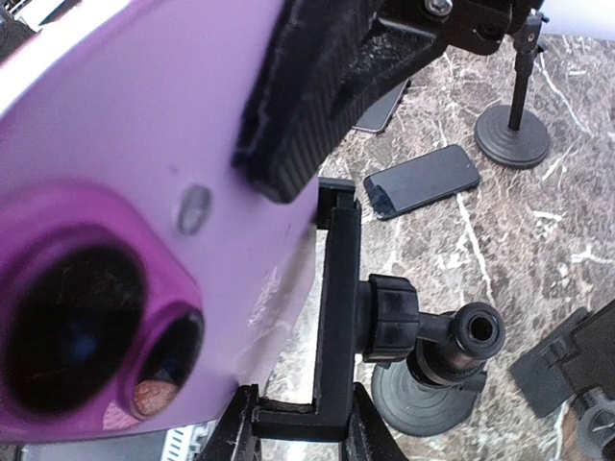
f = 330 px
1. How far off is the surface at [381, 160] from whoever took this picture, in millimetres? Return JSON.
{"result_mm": 443}
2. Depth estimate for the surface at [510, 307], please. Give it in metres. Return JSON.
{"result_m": 0.297}
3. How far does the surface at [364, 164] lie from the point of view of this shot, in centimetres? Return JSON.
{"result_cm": 44.9}
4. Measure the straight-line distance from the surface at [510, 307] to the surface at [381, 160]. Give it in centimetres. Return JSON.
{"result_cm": 25.7}
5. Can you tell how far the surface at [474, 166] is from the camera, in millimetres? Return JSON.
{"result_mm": 381}
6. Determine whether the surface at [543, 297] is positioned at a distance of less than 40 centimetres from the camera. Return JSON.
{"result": true}
